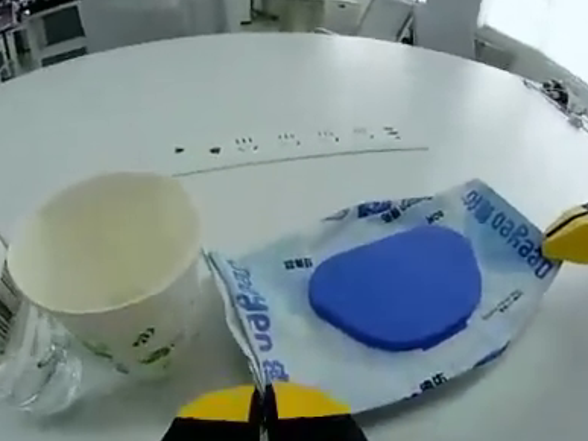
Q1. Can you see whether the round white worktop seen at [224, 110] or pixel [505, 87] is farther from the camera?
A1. Pixel [505, 87].

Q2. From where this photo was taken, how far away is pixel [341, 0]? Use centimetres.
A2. 257.5 centimetres.

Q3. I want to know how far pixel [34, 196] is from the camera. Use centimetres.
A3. 21.7 centimetres.

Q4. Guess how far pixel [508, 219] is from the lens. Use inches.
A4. 7.3 inches.

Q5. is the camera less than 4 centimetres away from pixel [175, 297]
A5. No.

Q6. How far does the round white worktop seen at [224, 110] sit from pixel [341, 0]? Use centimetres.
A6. 305.8 centimetres.

